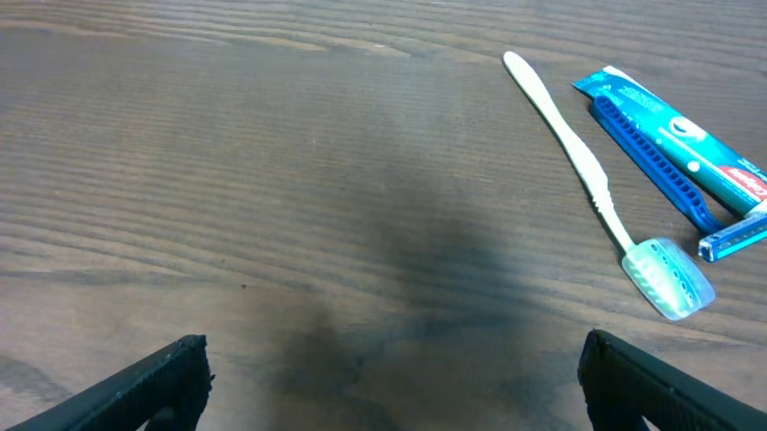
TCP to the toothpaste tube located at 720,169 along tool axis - 12.3 centimeters
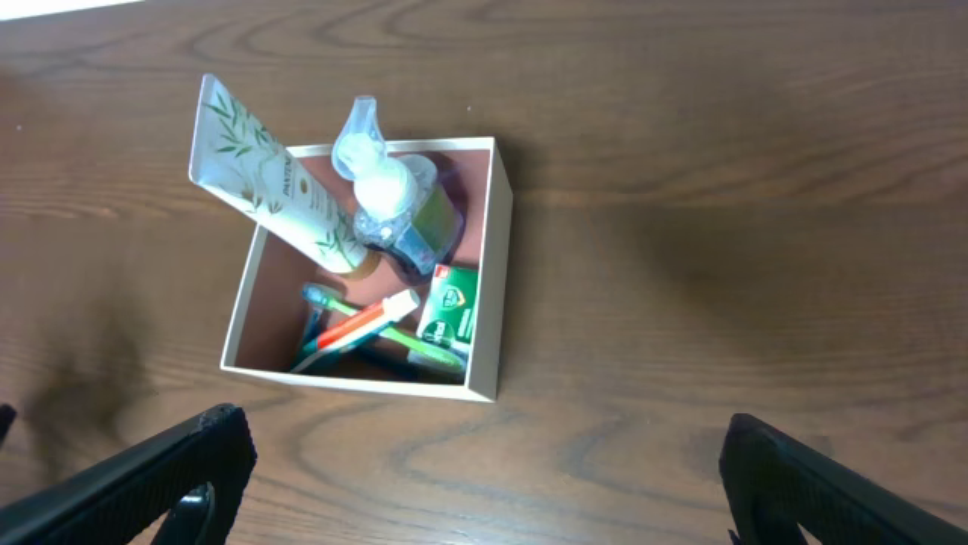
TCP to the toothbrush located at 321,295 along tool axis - 31.6 centimeters
